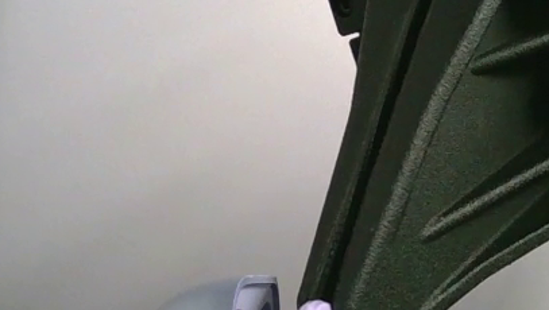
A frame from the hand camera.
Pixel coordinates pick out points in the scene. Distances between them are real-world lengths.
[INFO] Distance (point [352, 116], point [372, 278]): 30mm.
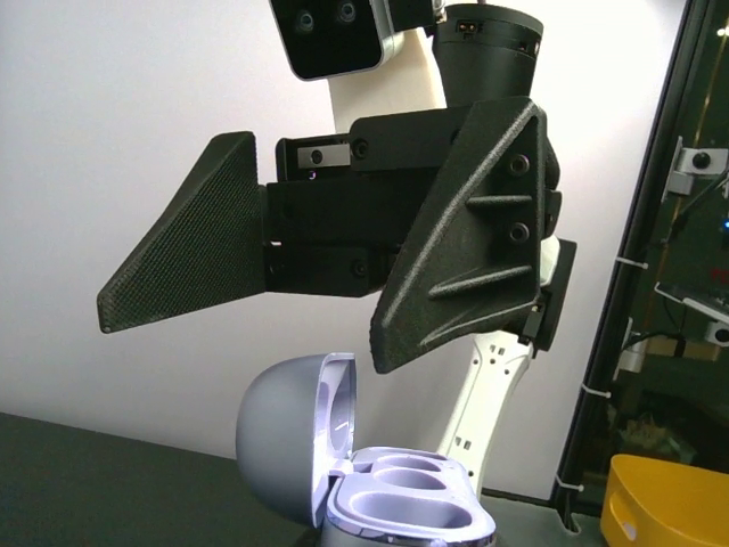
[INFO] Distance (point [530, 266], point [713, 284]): 669mm.
